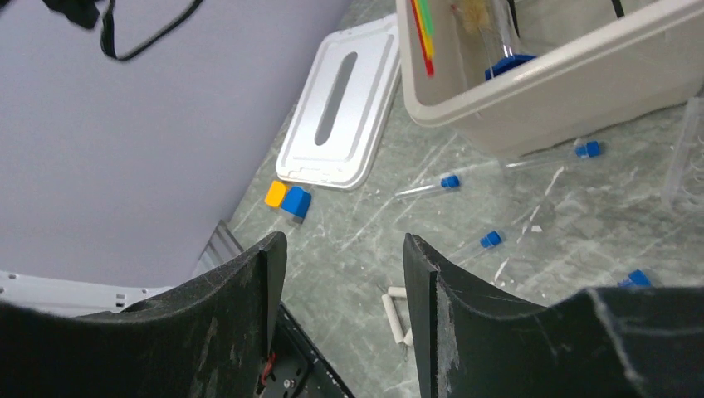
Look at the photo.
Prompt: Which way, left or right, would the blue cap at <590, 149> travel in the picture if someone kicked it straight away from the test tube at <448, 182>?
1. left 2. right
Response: 2

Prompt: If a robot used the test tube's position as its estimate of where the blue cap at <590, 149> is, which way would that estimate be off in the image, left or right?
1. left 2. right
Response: 1

